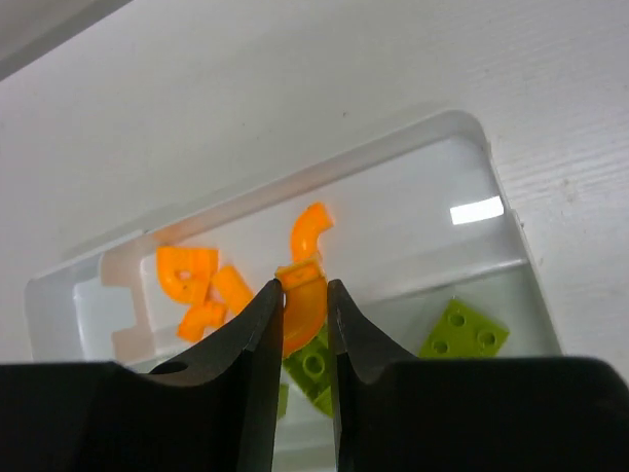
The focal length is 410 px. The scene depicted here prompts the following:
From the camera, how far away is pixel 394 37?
0.246 m

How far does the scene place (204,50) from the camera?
1.006 ft

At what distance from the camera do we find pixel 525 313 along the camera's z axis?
20.7 centimetres

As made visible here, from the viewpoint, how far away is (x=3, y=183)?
40.3 cm

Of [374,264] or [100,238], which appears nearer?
[374,264]

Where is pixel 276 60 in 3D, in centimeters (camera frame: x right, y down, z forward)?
(-2.6, -12.1, 27.9)

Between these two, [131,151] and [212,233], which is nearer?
[212,233]

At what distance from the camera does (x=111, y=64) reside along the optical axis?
13.73 inches

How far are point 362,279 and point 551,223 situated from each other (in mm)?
106

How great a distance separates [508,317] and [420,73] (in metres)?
0.146

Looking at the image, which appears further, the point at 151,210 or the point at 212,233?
the point at 151,210

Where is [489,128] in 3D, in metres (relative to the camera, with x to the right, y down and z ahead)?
(0.097, -0.059, 0.221)

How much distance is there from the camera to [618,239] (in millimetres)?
194

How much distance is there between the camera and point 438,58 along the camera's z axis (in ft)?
0.768

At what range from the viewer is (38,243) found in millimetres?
375

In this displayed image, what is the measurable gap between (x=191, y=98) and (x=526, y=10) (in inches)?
9.01

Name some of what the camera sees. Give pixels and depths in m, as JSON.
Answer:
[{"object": "curved orange lego", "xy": [302, 311], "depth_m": 0.151}]

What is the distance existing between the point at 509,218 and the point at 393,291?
0.074m
